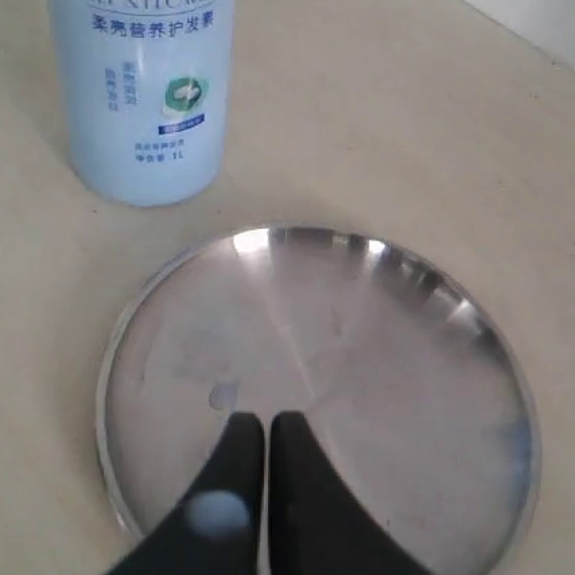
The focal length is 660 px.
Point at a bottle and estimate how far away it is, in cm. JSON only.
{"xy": [143, 53], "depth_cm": 29.0}
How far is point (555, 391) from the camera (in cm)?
33.9
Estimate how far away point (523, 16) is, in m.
0.510
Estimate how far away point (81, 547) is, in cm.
26.4
